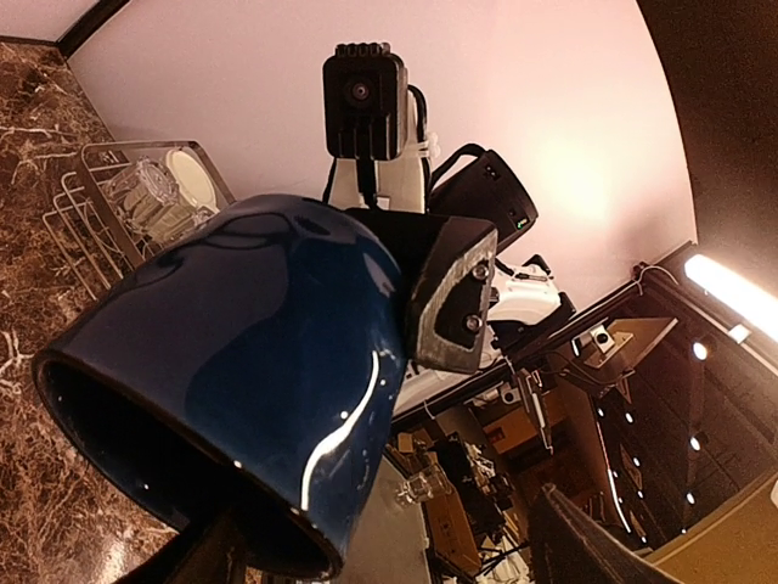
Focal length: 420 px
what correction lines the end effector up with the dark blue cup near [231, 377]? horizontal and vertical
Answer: 2.9 centimeters to the left, 4.4 centimeters up.
